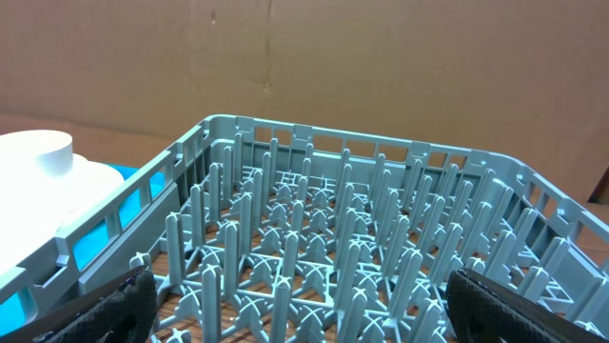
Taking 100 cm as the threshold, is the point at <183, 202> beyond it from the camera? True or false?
false
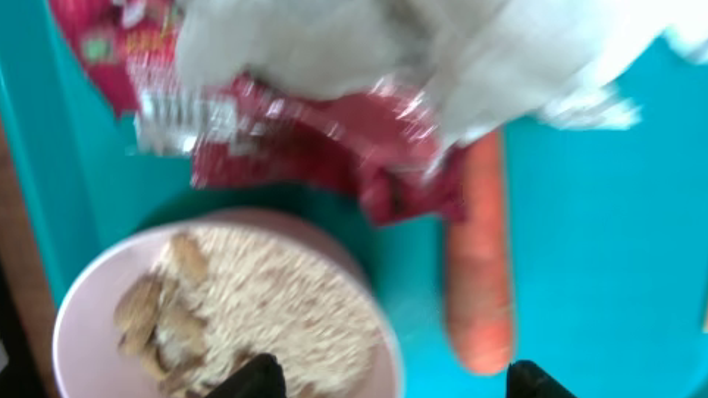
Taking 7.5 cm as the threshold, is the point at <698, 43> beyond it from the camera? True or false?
true
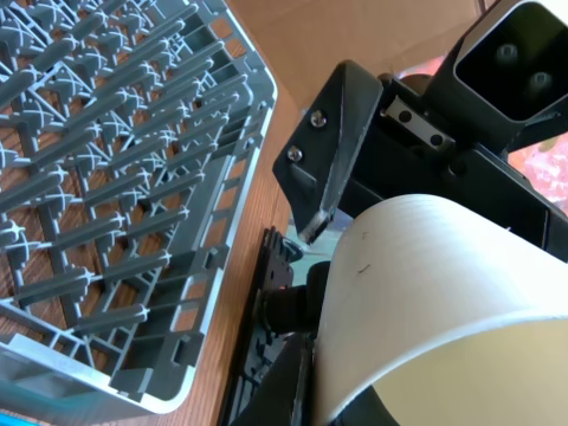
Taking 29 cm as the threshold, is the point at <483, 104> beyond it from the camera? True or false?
false
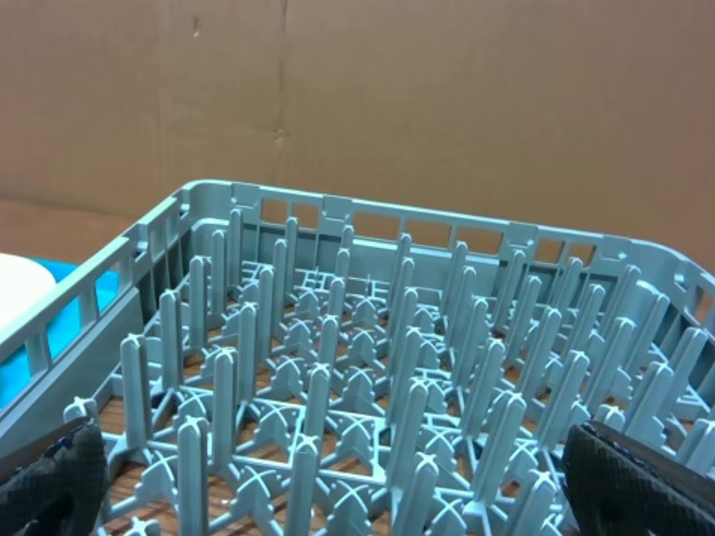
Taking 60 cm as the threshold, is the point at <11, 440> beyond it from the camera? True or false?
false
